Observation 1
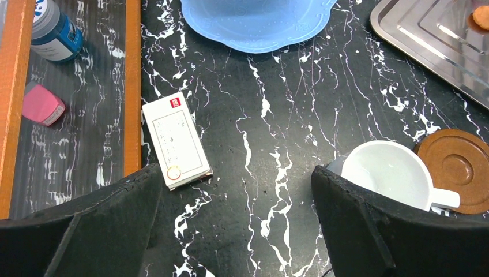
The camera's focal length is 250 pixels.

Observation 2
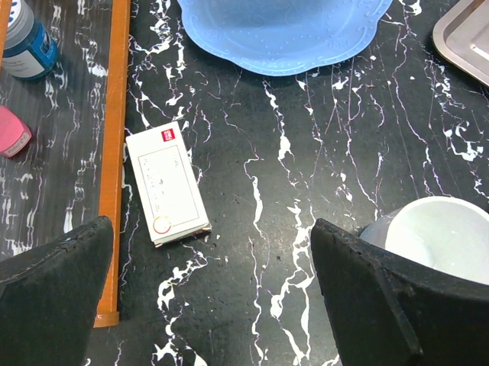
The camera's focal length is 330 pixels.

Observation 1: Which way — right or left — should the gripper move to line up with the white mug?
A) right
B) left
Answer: A)
